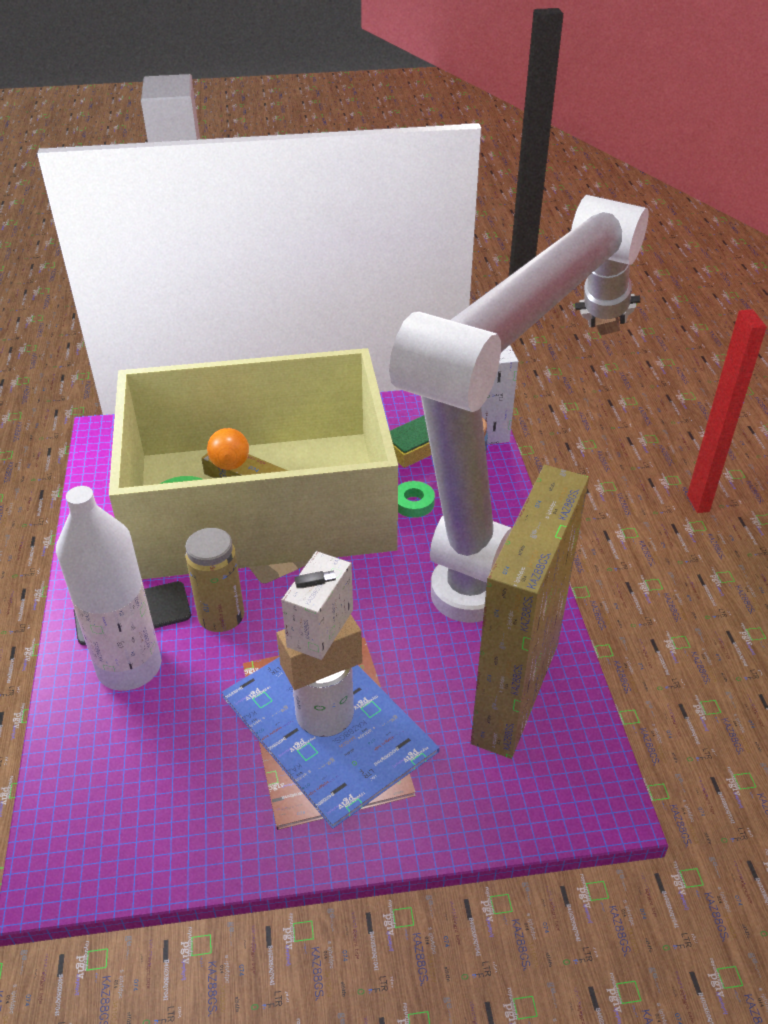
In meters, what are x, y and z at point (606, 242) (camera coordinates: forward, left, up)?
(1.332, -0.305, 0.370)

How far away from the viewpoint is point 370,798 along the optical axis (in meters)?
1.16

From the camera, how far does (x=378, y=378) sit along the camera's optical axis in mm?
2103

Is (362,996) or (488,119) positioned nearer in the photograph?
(362,996)

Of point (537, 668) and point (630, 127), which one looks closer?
point (537, 668)

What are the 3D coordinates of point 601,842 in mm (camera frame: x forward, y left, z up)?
(1132, -254, -385)

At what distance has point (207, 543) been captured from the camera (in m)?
1.28

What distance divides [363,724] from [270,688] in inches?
5.31

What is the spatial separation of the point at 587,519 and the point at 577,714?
158.9cm

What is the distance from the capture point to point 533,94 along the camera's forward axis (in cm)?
309.7

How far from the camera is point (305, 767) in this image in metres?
1.18

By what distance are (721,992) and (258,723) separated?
1194 mm

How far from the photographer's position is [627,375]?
130.76 inches

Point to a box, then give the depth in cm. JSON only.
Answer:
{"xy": [318, 607], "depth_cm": 103.8}

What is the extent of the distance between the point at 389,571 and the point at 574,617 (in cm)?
27.9

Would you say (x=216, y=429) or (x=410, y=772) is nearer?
(x=410, y=772)

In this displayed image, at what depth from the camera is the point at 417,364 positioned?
0.98 metres

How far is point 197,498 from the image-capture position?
1.35 meters
